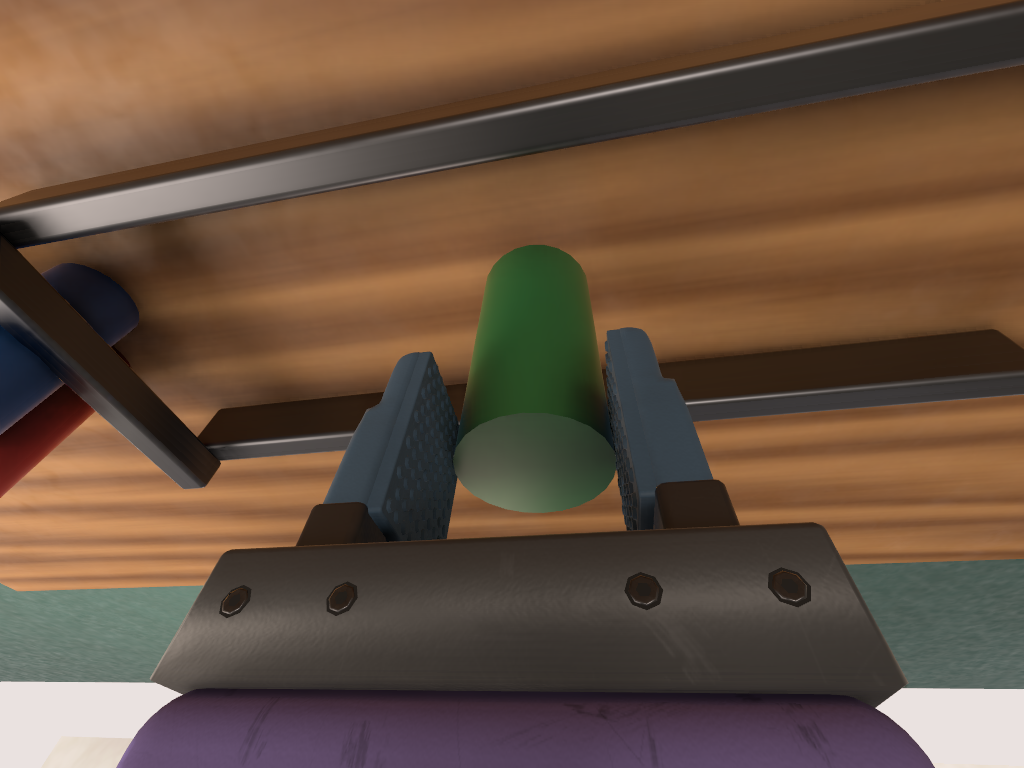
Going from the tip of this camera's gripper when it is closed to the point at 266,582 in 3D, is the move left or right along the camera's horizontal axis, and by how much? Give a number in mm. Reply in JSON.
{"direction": "left", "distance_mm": 43}

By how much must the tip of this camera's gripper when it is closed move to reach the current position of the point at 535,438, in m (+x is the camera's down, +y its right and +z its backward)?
(0.013, 0.002, 0.012)

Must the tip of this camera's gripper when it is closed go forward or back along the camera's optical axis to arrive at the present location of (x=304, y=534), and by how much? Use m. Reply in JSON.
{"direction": "back", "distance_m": 0.051}

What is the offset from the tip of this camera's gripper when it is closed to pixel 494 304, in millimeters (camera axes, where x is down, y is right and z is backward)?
(-32, -11, -31)

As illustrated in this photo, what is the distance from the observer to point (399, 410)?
0.345 ft

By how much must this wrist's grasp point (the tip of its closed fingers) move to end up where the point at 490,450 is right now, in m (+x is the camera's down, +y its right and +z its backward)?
(0.017, -0.011, 0.008)

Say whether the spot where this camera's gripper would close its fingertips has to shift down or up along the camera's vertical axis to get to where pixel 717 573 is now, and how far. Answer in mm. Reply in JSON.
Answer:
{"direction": "down", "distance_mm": 23}

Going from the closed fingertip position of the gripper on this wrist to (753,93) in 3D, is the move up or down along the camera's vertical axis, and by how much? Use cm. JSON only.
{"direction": "up", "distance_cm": 10.1}

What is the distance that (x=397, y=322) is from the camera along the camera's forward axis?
0.868 ft

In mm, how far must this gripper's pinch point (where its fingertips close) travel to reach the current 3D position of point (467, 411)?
19

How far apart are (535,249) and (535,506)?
10.5 centimetres

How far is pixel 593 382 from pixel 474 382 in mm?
37

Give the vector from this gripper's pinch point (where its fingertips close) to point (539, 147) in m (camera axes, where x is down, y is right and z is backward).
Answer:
(-0.090, 0.006, -0.031)

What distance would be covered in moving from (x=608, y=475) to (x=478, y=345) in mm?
62

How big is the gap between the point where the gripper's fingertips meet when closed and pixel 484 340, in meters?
0.028

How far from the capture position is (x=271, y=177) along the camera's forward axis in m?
0.174

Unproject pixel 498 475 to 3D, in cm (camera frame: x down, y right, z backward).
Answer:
(2.8, -0.4, -13.2)

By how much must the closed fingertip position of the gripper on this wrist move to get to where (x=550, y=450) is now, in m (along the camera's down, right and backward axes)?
(0.017, 0.006, 0.009)

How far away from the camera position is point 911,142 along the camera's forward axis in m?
0.189

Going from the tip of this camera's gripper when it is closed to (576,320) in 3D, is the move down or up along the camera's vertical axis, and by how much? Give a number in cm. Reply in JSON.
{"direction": "up", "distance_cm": 2.4}
